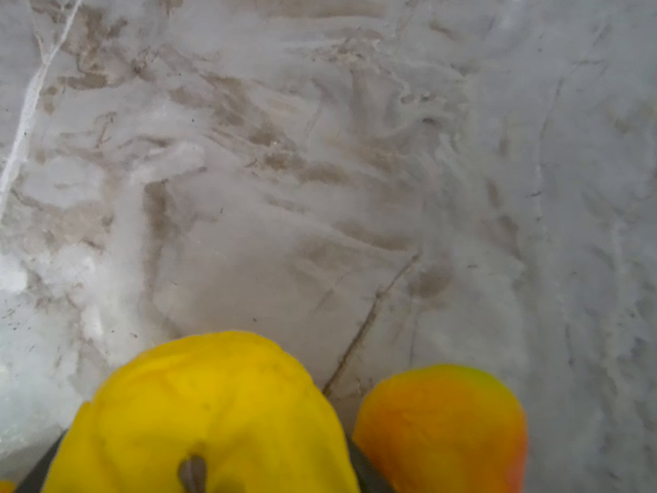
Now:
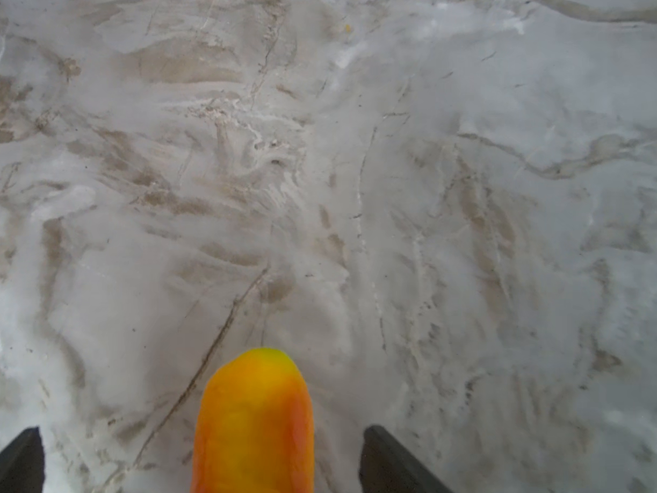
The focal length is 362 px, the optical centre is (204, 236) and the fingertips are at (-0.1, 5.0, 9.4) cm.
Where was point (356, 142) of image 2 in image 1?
[535, 98]
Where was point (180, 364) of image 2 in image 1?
[311, 364]
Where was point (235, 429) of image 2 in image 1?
[439, 474]
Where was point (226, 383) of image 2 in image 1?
[416, 409]
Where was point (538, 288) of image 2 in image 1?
out of view
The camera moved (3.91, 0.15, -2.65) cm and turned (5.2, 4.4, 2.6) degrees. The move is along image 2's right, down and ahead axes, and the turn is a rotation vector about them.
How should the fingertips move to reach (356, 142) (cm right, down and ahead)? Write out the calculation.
In image 1: (535, 98)
Lens distortion: small
Corrected for the turn = (535, 98) rotated by (-5.2, -4.4, -2.6) degrees = (473, 129)
Disparity in x = 473 - 356 = 117 px
Pixels from centre = 473 - 204 = 269 px
Depth = (focal length · move right - pixels from centre · move ahead) / disparity = (362 · 3.91 - 269 · (-2.65)) / 117 = (1415.42 - (-712.85)) / 117 = 2128.27 / 117 = 18.2 cm
Right of the camera ≈ 7.7 cm
Down from the camera ≈ -4.5 cm
Offset = (right, down, depth) - fingertips = (7.7, -4.5, 18.2) - (-0.1, 5.0, 9.4) = (7.8, -9.5, 8.8) cm
Between the fingers? no
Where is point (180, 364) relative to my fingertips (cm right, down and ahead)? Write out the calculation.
In image 1: (311, 364)
Lens distortion: small
Corrected for the turn = (311, 364) rotated by (-5.2, -4.4, -2.6) degrees = (291, 395)
Disparity in x = 291 - 180 = 111 px
Pixels from centre = 291 - 204 = 87 px
Depth = (focal length · move right - pixels from centre · move ahead) / disparity = (362 · 3.91 - 87 · (-2.65)) / 111 = (1415.42 - (-230.55)) / 111 = 1645.97 / 111 = 14.8 cm
Right of the camera ≈ -1.0 cm
Down from the camera ≈ 4.9 cm
Offset = (right, down, depth) - fingertips = (-1.0, 4.9, 14.8) - (-0.1, 5.0, 9.4) = (-0.9, -0.1, 5.4) cm
Between the fingers? no
